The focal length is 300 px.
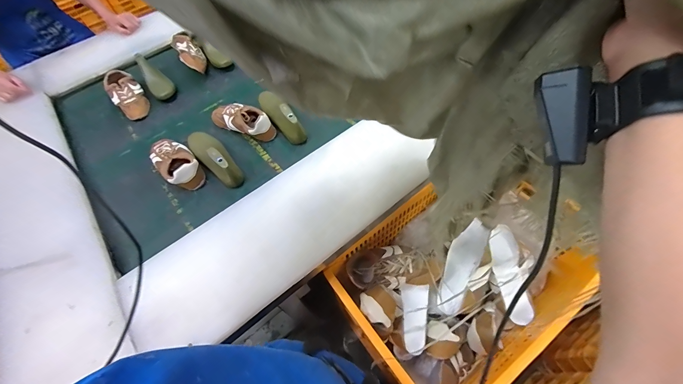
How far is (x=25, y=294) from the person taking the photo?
60.3 cm

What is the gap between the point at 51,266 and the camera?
64.1cm

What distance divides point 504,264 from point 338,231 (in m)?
0.46

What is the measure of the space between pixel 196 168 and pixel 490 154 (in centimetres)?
67.0

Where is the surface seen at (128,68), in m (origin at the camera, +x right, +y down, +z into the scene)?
(-0.758, -0.439, 1.050)

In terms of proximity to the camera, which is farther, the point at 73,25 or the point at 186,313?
the point at 73,25

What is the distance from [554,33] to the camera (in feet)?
0.79

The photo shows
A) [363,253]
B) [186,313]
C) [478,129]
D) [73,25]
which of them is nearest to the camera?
[478,129]

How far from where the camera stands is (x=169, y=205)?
2.470 ft

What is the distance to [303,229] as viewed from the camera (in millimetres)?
653

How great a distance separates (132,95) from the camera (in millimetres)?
935

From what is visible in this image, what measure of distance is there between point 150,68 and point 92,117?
0.796 ft

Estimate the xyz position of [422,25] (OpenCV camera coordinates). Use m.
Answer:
(0.061, -0.126, 0.222)

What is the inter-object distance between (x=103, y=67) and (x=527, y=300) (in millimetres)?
1560

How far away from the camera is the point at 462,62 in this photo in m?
0.34

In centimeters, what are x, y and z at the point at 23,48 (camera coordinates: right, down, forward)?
(-118.7, -53.7, 110.3)

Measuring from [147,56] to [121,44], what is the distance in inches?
4.88

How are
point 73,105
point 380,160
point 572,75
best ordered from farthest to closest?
point 73,105 → point 380,160 → point 572,75

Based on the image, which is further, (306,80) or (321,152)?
(321,152)

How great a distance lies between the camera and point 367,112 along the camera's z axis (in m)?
0.51

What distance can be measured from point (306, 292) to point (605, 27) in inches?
34.55

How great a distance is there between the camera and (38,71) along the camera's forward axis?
100.8 centimetres

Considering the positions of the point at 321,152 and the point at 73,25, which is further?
the point at 73,25
